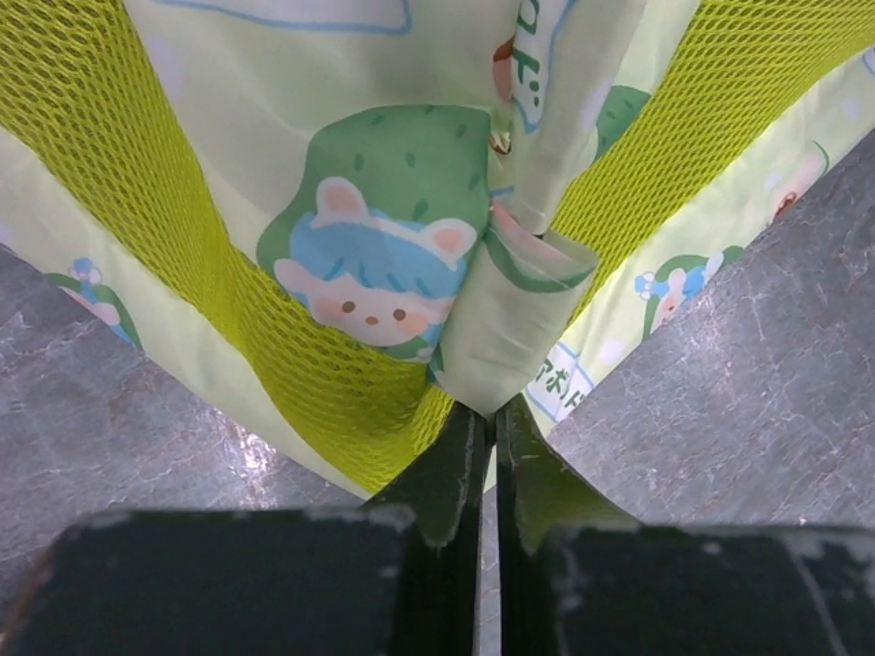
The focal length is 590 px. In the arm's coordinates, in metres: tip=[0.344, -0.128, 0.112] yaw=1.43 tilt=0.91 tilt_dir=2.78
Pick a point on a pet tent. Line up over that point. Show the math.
Pet tent: pixel (364, 261)
Where the gripper would land: (430, 373)
Offset right in the image ≈ -0.033 m
Offset up in the image ≈ 0.031 m
Image right, in the arm's axes = (cos(yaw), sin(yaw)) = (cos(1.43), sin(1.43)) = (0.140, 0.990)
Image up, in the arm's axes = (-sin(yaw), cos(yaw)) = (-0.990, 0.140)
Move = offset right × image right + offset up × image up = -0.033 × (0.140, 0.990) + 0.031 × (-0.990, 0.140) = (-0.035, -0.028) m
Target = tip + move = (0.344, -0.128) + (-0.035, -0.028) = (0.309, -0.156) m
Length of the move = √((-0.035)² + (-0.028)²) = 0.045 m
Lined up before moving (within 0.02 m)? 0.045 ≥ 0.02, so no
